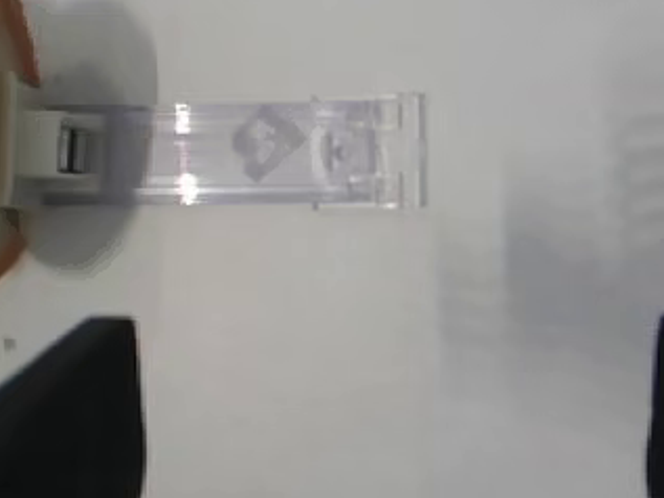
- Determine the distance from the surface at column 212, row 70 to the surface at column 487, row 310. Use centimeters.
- About 12.2 cm apart.
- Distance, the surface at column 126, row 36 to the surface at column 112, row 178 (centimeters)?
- 4.9 cm or so.
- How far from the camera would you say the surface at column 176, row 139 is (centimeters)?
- It's about 34.5 cm away.
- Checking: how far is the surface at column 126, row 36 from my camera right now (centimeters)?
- It's roughly 34.7 cm from the lens.
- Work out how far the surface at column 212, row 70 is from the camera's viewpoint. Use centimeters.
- I'd say 34.4 cm.
